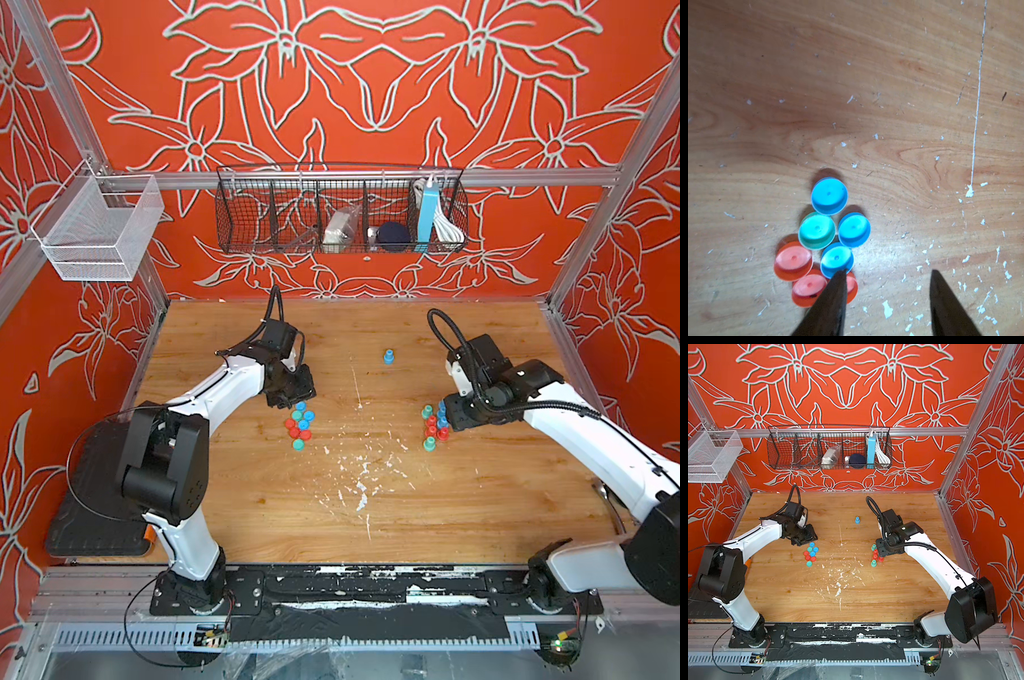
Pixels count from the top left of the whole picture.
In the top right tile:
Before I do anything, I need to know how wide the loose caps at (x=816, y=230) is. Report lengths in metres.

~0.027 metres

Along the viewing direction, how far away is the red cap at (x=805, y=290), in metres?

~0.157 metres

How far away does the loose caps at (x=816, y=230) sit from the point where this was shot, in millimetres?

~152 millimetres

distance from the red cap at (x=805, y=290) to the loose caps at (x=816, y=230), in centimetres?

~4.8 centimetres

